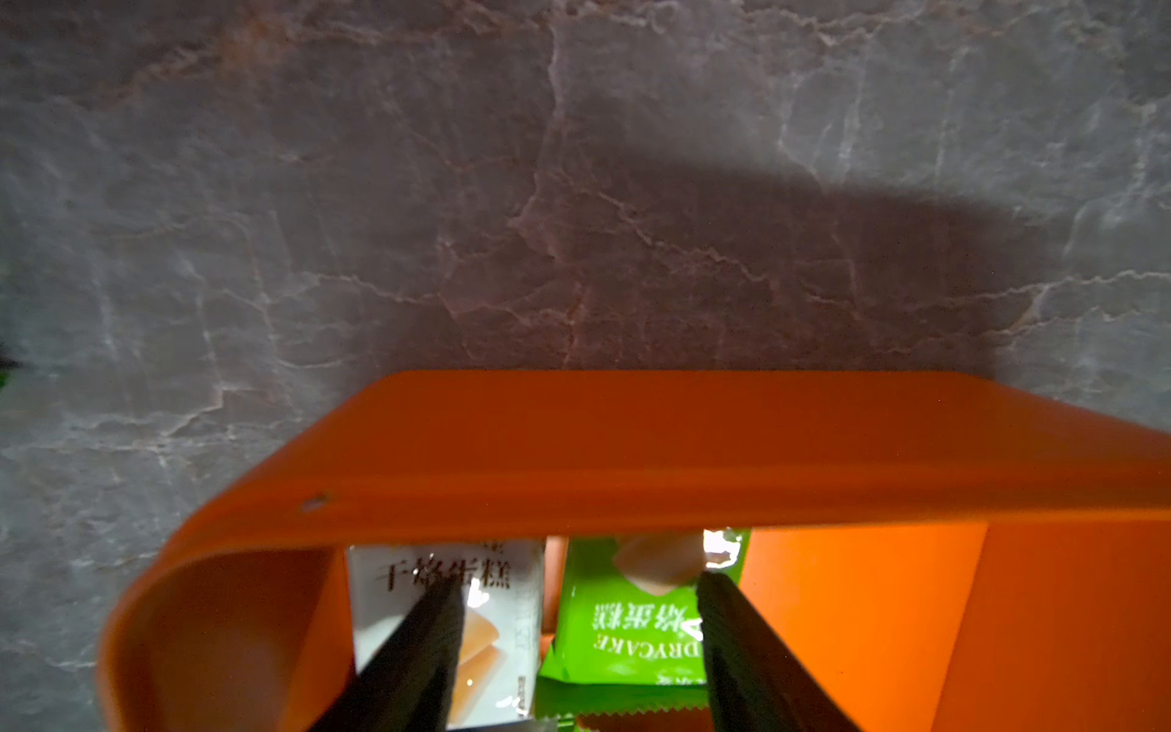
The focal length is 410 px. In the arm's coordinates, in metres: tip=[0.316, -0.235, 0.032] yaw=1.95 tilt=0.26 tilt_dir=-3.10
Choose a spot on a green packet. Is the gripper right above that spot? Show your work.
Green packet: at (628, 621)
Spot straight below the gripper: (580, 583)
Error right in the picture ≈ 0.012 m
Error up in the picture ≈ -0.011 m
Picture right, in the arm's axes = (cos(yaw), sin(yaw)) = (cos(1.95), sin(1.95)) = (-0.370, 0.929)
Picture up, in the arm's axes = (-sin(yaw), cos(yaw)) = (-0.929, -0.370)
Move = error right * picture right + error up * picture up = 0.012 * (-0.370, 0.929) + (-0.011) * (-0.929, -0.370) = (0.006, 0.015) m
Target = tip + move = (0.316, -0.235) + (0.006, 0.015) = (0.322, -0.220) m
Length of the move = sqrt(0.006^2 + 0.015^2) = 0.016 m
Lined up (within 0.02 m)? 0.016 < 0.02, so yes
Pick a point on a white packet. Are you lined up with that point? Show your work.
White packet: at (502, 570)
Spot straight below the gripper: (580, 583)
Error right in the picture ≈ -0.019 m
Error up in the picture ≈ 0.006 m
Picture right, in the arm's axes = (cos(yaw), sin(yaw)) = (cos(1.95), sin(1.95)) = (-0.370, 0.929)
Picture up, in the arm's axes = (-sin(yaw), cos(yaw)) = (-0.929, -0.370)
Move = error right * picture right + error up * picture up = -0.019 * (-0.370, 0.929) + 0.006 * (-0.929, -0.370) = (0.001, -0.020) m
Target = tip + move = (0.316, -0.235) + (0.001, -0.020) = (0.317, -0.255) m
Length of the move = sqrt(0.001^2 + (-0.020)^2) = 0.02002 m
Lined up (within 0.02 m)? 0.02002 >= 0.02, so no
